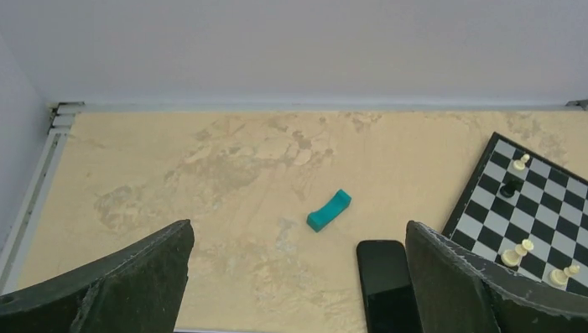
> Let me know the depth of the point at column 301, row 163. Roughly is fine. Spell it out.
sixty-three centimetres
> How far away does the point at column 62, row 76 sit from the point where this was shot? Roughly is fine. Spell it out.
sixty-four centimetres
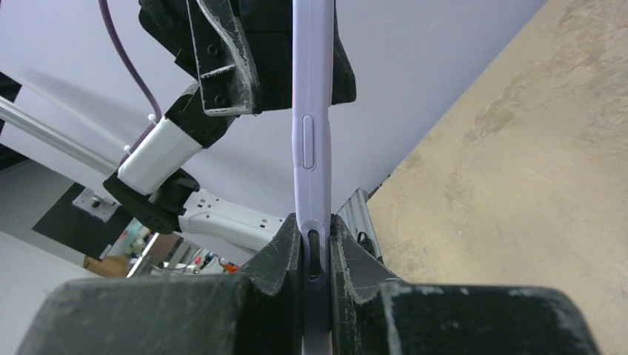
> Let me know the depth of the point at column 296, row 248. Roughly is fine. Spell it out.
ten centimetres
> How far away does the point at column 179, row 69 sit from the point where this was shot? Roughly is fine. Spell it out.
seventy-four centimetres
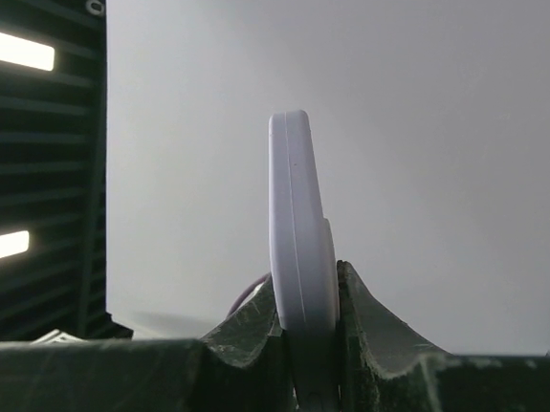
> Let me know the depth of the point at column 401, row 210. Roughly is fine. Spell it out.
sixty-seven centimetres
> How far away does the point at column 496, row 266 sit from the point where this was shot? Roughly is fine. Spell it out.
sixty-three centimetres
